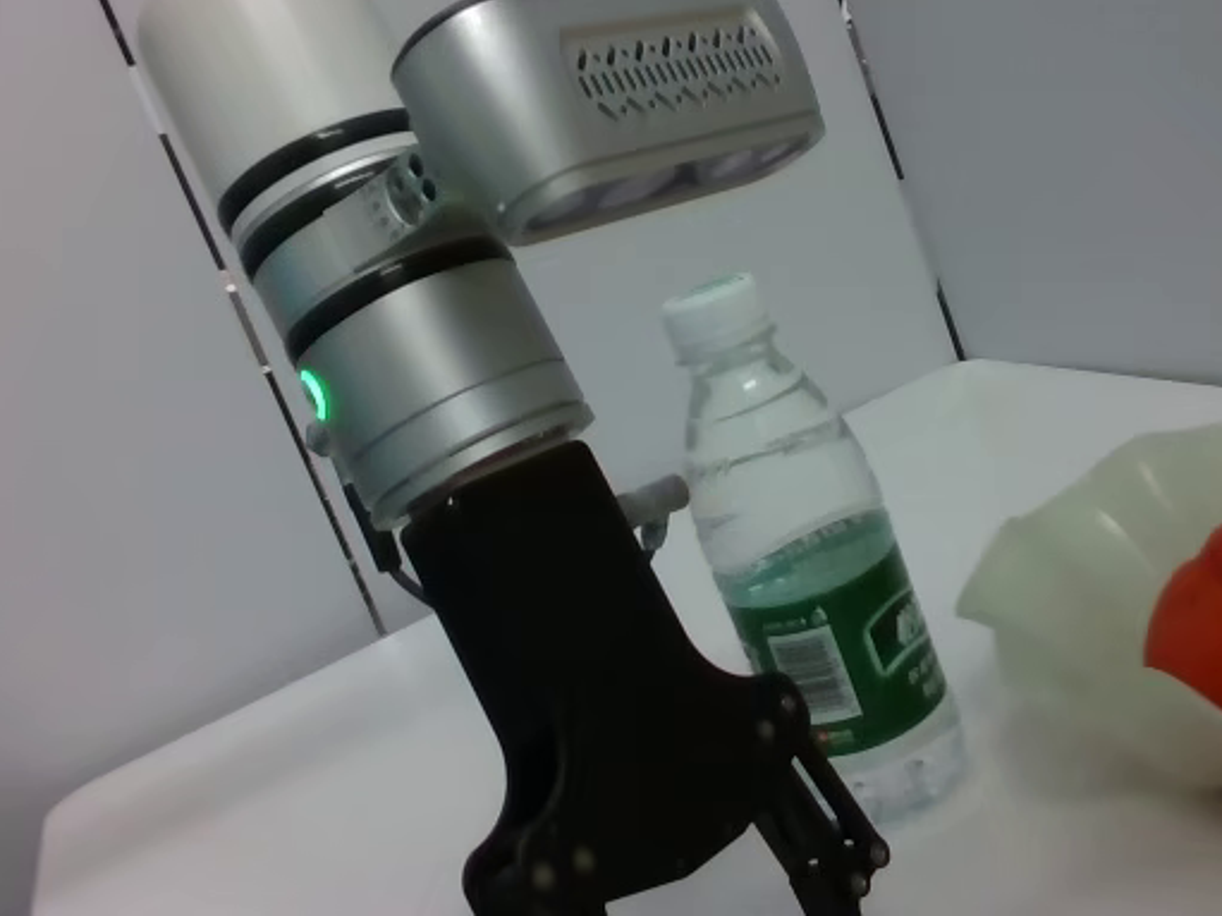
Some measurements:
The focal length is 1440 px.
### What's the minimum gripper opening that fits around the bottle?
The span of the bottle from edge to edge is 0.059 m.

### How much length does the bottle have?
Measured end to end, the bottle is approximately 0.181 m.

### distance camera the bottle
The camera depth at the bottle is 0.447 m.

